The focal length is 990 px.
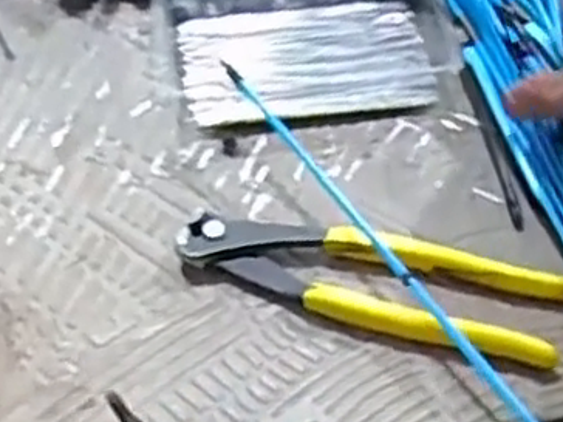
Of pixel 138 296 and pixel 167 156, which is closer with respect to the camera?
pixel 138 296

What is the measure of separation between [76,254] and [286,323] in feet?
0.333

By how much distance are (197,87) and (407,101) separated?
0.348ft

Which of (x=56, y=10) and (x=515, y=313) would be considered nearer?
(x=515, y=313)

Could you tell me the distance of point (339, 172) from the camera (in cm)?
46.7

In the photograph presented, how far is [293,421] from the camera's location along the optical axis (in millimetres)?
383

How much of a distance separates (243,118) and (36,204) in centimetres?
10.6

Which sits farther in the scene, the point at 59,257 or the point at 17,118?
the point at 17,118

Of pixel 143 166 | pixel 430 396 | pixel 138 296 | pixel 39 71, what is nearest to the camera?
pixel 430 396

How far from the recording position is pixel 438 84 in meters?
0.498

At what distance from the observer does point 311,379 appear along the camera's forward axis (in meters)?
0.395

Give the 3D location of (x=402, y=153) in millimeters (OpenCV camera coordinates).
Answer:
(59, -27, 476)

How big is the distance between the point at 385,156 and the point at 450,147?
3.2cm

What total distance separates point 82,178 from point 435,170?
16.6 cm

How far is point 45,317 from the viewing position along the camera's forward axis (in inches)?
16.67

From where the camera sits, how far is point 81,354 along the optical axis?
0.409m

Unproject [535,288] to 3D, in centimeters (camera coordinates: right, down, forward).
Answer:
(10.7, 3.2, 40.8)

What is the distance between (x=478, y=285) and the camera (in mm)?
418

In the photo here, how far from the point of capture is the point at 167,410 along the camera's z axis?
388 mm

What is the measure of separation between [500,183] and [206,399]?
0.171 metres

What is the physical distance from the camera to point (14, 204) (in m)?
0.469

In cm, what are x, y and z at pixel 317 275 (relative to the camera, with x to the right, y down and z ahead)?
(1.6, 2.9, 43.2)

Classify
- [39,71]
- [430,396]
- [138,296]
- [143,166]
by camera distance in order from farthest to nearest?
[39,71]
[143,166]
[138,296]
[430,396]
